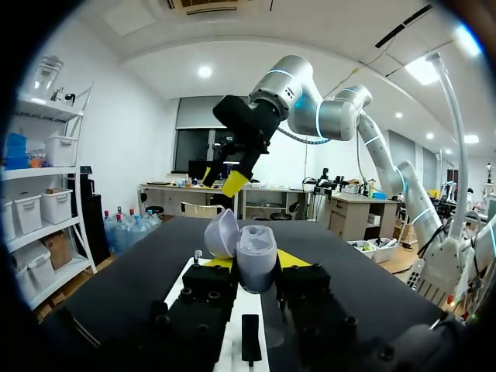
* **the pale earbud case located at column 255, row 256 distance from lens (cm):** 9
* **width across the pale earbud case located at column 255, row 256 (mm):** 26
